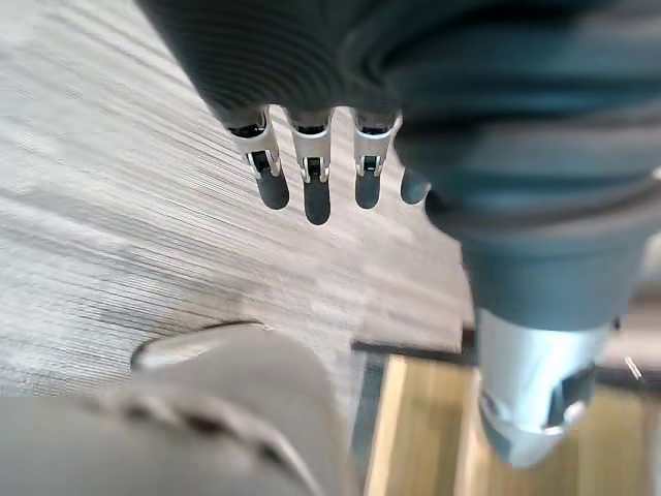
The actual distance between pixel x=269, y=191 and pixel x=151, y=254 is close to 15 inches.
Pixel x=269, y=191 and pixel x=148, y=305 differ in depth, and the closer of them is pixel x=269, y=191.
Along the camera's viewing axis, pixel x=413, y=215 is 27 inches out.
